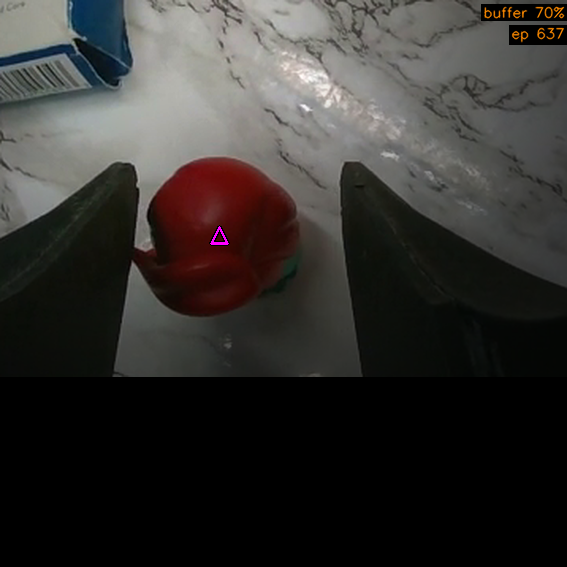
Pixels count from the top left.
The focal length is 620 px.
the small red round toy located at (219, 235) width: 3.6 cm.
